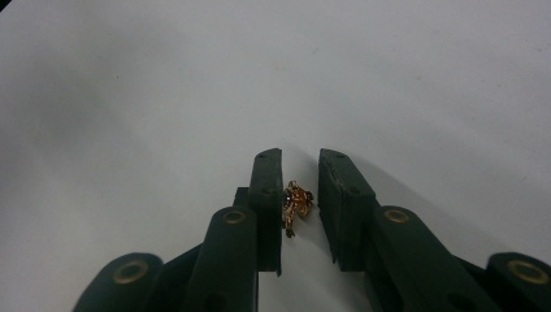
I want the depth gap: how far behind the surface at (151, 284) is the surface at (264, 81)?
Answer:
8.4 centimetres
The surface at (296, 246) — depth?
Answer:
10.7 centimetres
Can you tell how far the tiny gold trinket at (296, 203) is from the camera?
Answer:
10.8 centimetres
